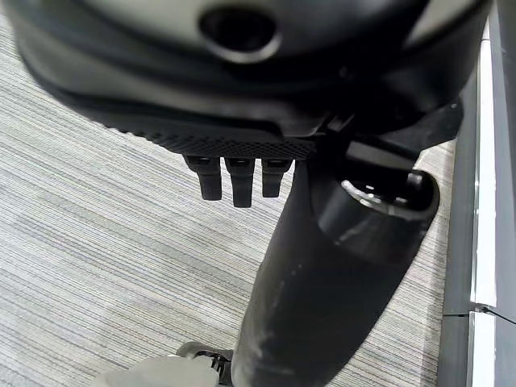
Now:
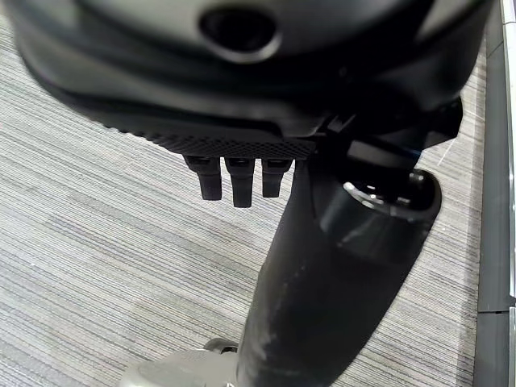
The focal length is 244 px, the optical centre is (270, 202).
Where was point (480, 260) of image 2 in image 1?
[447, 265]
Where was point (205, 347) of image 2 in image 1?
[178, 351]
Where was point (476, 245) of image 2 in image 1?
[443, 251]
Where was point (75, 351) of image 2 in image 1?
[43, 356]
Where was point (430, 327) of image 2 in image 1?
[397, 329]
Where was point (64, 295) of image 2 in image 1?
[32, 299]
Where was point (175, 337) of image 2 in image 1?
[148, 342]
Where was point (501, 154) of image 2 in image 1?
[469, 165]
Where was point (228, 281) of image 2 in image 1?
[204, 286]
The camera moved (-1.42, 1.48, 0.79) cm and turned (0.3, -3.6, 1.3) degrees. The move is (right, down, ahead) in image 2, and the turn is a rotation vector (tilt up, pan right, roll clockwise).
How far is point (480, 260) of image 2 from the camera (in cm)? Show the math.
Match in image 1: (447, 265)
Lens distortion: small
With the camera's turn undone = (447, 265) rotated by (-0.3, 3.6, -1.3) degrees = (473, 265)
Shift in x = 473 - 480 = -7 px, too small to triangulate
Depth ~ 62.7 cm
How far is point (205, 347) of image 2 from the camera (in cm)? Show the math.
Match in image 1: (178, 351)
Lens distortion: small
With the camera's turn undone = (178, 351) rotated by (-0.3, 3.6, -1.3) degrees = (198, 351)
Shift in x = 198 - 205 = -7 px, too small to triangulate
Depth ~ 47.1 cm
